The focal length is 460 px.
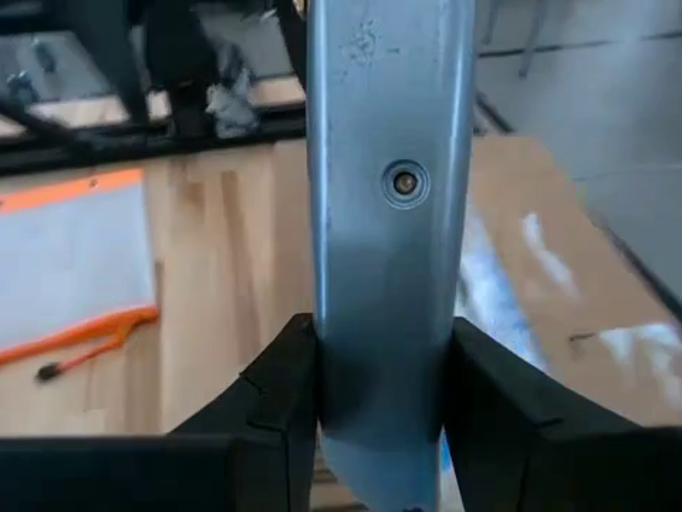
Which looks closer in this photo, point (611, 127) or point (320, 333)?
point (320, 333)

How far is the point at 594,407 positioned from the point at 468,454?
0.02 m

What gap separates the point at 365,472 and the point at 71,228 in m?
0.52

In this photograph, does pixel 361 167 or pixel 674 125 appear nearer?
pixel 361 167

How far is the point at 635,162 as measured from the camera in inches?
83.52

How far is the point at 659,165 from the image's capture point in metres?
2.11

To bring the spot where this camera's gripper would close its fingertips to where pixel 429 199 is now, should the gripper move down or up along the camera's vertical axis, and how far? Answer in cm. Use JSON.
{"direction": "up", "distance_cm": 2.9}

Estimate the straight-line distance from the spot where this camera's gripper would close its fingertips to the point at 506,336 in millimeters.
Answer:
158

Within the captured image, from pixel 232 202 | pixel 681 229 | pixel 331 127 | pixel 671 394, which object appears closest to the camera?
pixel 331 127

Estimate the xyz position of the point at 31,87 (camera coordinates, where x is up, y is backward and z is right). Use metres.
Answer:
(0.904, -2.433, -1.659)

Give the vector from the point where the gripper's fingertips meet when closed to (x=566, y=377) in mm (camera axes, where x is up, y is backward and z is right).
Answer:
(-41, -119, 102)

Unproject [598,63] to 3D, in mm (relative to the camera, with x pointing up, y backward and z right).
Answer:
(1174, -2831, 1572)

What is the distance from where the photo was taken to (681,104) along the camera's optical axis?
8.179 feet

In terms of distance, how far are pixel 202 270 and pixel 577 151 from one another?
2.18 meters

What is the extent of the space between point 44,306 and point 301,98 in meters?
0.46

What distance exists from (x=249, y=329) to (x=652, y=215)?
1.99m

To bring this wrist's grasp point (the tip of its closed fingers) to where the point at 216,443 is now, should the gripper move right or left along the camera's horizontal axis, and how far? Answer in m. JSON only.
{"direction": "left", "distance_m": 0.018}

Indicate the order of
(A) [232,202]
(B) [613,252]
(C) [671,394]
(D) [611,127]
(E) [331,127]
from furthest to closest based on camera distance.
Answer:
1. (D) [611,127]
2. (A) [232,202]
3. (B) [613,252]
4. (C) [671,394]
5. (E) [331,127]

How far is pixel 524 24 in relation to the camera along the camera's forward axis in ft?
10.36

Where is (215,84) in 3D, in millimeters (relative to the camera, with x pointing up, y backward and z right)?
(219, -589, -161)

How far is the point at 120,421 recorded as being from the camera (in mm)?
359

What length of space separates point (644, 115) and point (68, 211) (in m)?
2.75

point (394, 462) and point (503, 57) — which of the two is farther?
point (503, 57)

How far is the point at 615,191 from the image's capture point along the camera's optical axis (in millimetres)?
1973

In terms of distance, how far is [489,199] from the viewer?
12.76 inches

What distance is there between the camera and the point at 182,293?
0.45 m

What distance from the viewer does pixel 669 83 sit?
8.728 ft
